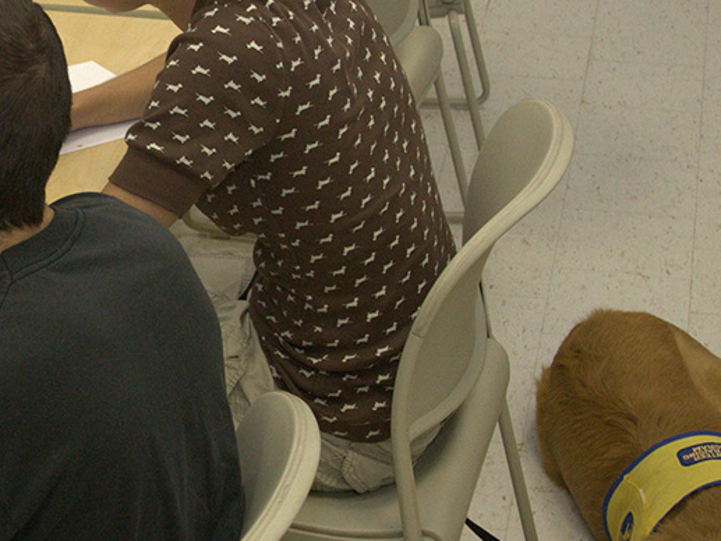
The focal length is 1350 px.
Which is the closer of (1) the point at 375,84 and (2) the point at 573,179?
(1) the point at 375,84

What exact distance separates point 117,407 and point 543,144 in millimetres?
643

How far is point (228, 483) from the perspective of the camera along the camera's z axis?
122 centimetres

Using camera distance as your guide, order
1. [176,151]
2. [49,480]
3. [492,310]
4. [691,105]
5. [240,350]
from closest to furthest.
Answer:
[49,480]
[176,151]
[240,350]
[492,310]
[691,105]

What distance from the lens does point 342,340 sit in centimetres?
161

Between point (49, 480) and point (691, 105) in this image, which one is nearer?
point (49, 480)

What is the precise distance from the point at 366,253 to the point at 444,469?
28 centimetres

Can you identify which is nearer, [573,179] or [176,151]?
[176,151]

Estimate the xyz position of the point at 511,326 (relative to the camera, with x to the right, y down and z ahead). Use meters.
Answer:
(0.29, 0.11, 2.61)

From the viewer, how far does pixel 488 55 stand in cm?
345

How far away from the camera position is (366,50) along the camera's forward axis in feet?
5.05

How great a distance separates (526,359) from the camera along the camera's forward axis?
254cm

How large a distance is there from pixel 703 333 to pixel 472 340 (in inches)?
42.2

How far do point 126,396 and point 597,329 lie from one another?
1.28 m

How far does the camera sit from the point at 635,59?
3436mm

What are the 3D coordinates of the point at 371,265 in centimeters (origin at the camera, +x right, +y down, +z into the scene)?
(1, -1, 155)

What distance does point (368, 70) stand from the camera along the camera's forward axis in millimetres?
1526

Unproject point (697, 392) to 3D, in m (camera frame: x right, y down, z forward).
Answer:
(0.53, 0.19, 2.11)

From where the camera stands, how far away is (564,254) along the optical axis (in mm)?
2791

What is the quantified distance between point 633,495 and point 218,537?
0.91m

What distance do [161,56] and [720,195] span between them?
1.55 metres

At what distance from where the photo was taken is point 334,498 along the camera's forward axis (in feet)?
5.32

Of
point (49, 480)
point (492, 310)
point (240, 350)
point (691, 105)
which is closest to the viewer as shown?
point (49, 480)
